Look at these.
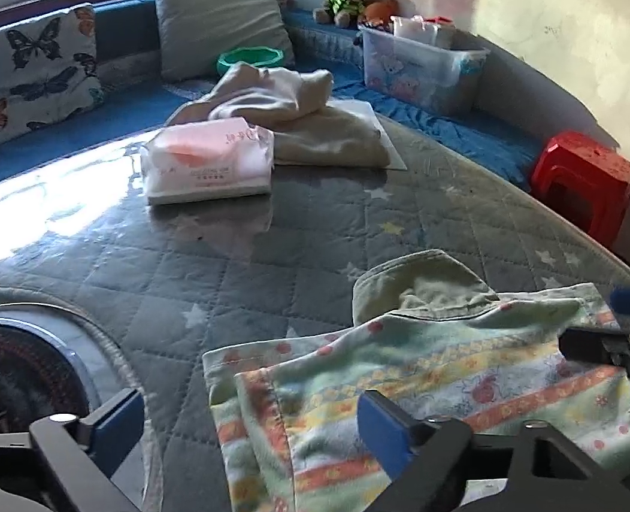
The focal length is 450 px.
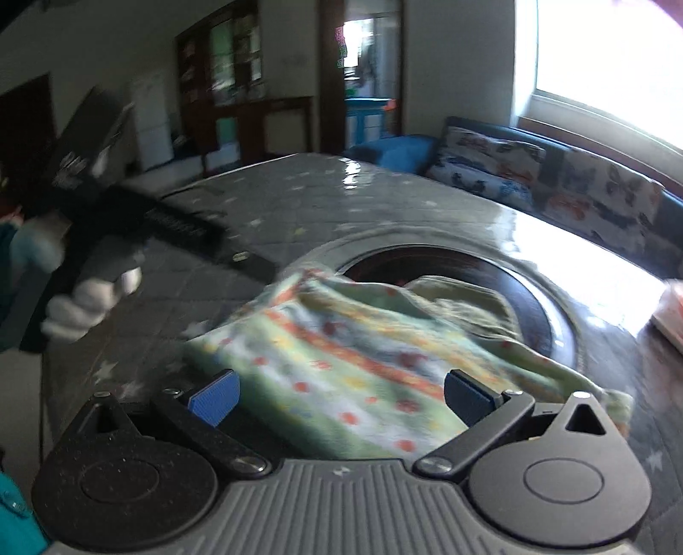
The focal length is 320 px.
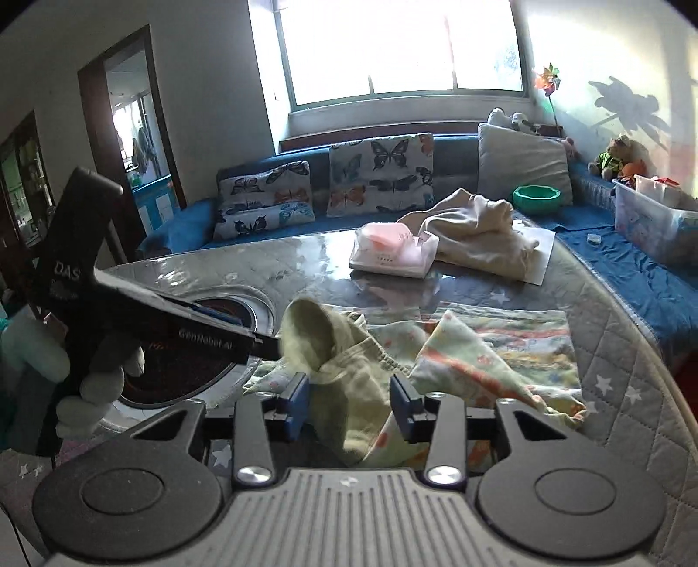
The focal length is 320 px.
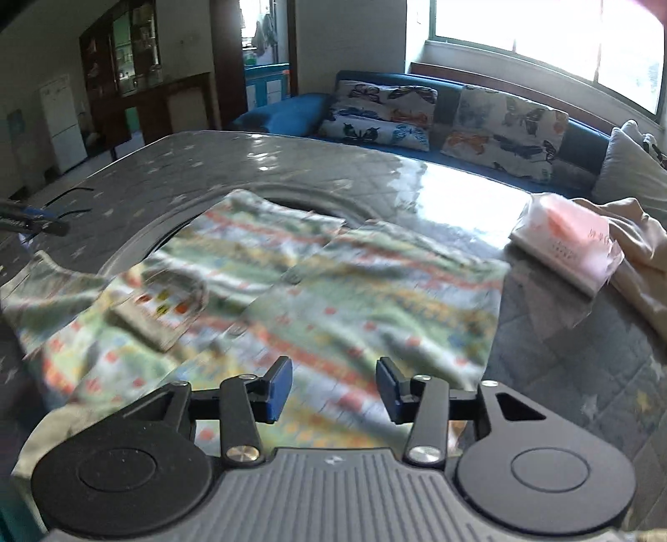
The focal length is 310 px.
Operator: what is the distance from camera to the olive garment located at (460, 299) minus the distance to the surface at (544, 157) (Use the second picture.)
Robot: -1.057 m.
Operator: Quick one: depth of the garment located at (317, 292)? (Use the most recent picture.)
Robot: 0.249 m.
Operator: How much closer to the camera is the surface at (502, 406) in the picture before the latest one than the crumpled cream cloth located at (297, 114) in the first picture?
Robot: 0.428 m.
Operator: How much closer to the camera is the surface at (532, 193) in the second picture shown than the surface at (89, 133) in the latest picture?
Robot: 1.659 m.
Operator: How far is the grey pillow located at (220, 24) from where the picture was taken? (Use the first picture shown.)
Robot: 1.681 m.
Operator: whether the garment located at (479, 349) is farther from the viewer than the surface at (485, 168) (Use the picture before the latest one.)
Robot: Nope.
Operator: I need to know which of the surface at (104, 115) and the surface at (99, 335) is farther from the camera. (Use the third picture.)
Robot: The surface at (104, 115).
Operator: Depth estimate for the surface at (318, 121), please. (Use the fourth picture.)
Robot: 1.591 m.
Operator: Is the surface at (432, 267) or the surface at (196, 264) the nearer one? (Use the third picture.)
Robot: The surface at (432, 267).
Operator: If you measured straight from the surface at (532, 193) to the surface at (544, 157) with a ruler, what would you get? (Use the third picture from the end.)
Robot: 0.221 m.
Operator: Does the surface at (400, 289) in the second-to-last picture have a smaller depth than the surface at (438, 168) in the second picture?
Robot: Yep.
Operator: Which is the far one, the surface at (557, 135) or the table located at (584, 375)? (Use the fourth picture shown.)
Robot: The surface at (557, 135).
